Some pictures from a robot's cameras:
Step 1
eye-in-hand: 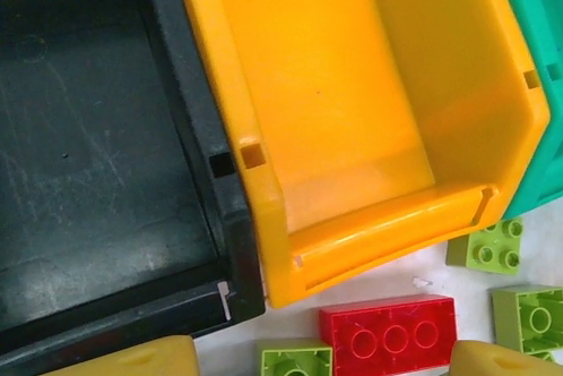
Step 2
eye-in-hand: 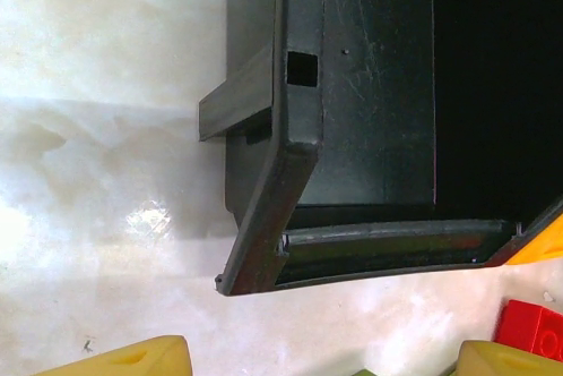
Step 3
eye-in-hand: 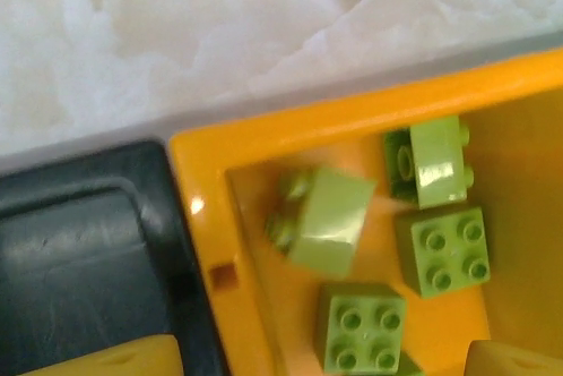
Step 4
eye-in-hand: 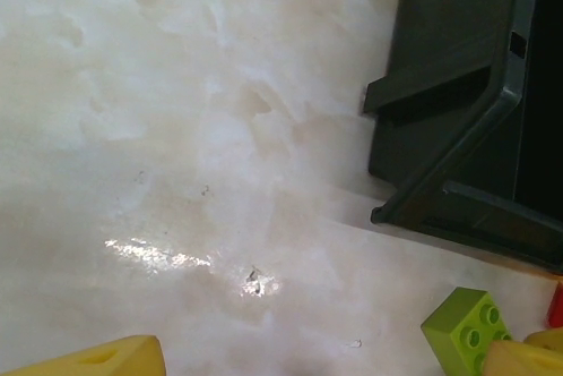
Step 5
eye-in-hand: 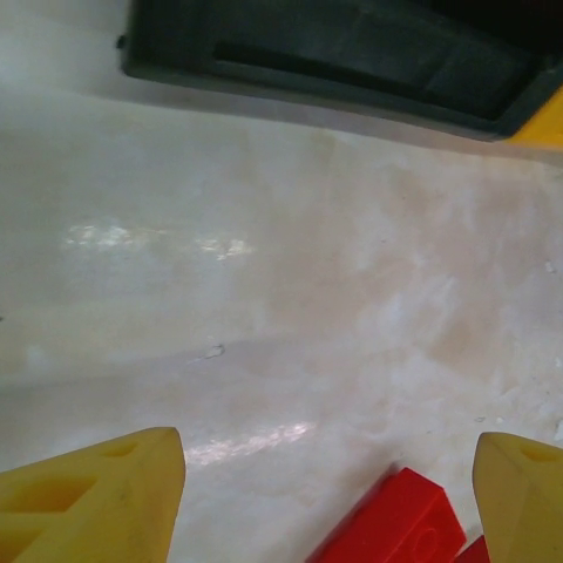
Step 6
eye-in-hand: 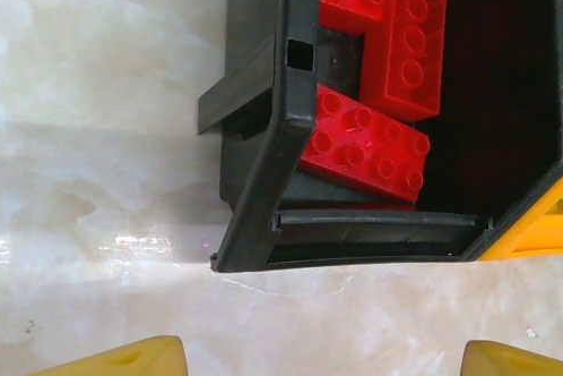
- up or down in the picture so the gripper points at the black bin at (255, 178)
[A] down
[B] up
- B
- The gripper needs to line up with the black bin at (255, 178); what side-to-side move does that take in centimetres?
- left by 1.8 centimetres
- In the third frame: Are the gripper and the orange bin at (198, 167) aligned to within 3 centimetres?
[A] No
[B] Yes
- A
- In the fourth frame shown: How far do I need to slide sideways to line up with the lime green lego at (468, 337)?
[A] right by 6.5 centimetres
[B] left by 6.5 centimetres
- A
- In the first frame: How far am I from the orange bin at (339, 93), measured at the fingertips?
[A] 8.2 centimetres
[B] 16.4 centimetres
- B
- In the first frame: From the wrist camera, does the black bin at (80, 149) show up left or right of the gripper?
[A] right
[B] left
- B
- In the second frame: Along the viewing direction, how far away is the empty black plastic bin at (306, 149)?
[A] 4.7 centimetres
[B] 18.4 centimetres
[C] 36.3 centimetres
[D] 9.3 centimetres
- D
